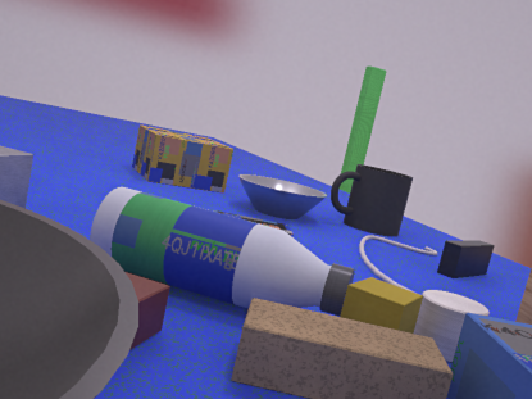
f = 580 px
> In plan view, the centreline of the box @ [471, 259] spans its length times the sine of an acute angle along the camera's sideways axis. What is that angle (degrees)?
44 degrees
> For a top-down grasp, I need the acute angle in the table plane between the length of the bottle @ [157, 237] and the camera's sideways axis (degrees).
17 degrees
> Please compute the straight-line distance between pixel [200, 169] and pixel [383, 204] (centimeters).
24.6 cm
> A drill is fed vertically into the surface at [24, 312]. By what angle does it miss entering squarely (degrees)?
47 degrees
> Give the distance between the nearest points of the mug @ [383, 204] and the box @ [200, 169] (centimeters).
14.6 cm
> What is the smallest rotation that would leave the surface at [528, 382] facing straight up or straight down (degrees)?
89 degrees
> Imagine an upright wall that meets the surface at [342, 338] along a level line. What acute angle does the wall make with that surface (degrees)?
90 degrees
